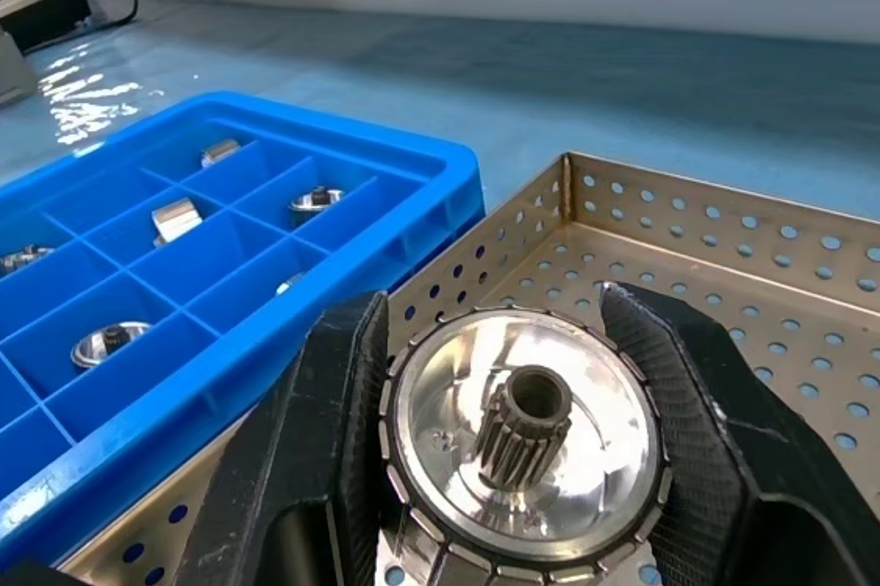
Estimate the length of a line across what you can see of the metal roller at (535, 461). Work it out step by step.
Actual size: about 3.4 cm
Endpoints: (387, 472), (663, 453)
Apparent size = sqrt((663 - 387)^2 + (472 - 453)^2) = 277 px
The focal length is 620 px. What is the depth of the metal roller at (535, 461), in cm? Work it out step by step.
Distance from the camera = focal length * actual size / apparent size = 620 * 3.4 / 277 = 7.6 cm
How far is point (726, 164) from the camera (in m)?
0.320
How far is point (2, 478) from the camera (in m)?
0.208
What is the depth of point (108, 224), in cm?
31.7
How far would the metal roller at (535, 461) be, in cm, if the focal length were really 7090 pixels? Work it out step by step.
Distance from the camera = focal length * actual size / apparent size = 7090 * 3.4 / 277 = 87.0 cm
